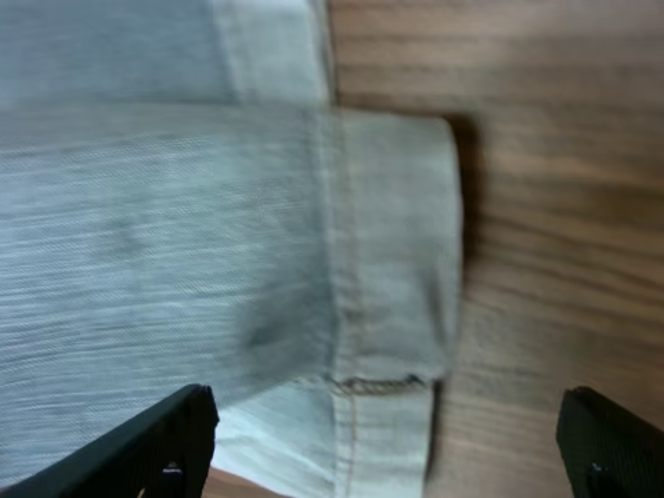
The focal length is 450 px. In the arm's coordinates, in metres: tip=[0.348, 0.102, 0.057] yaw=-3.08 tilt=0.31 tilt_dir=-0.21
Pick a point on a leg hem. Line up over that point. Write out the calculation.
Leg hem: pixel (390, 249)
Going straight down, the gripper lands at: (443, 287)
Error right in the image ≈ -0.018 m
Error up in the image ≈ 0.012 m
Image right, in the arm's axes = (cos(yaw), sin(yaw)) = (cos(-3.08), sin(-3.08)) = (-0.998, -0.062)
Image up, in the arm's axes = (-sin(yaw), cos(yaw)) = (0.062, -0.998)
Move = error right × image right + error up × image up = -0.018 × (-0.998, -0.062) + 0.012 × (0.062, -0.998) = (0.019, -0.011) m
New position = tip + move = (0.348, 0.102) + (0.019, -0.011) = (0.367, 0.091) m
Distance to move = √(0.019² + (-0.011)²) = 0.022 m
Already lined up (within 0.02 m)? 0.022 ≥ 0.02, so no
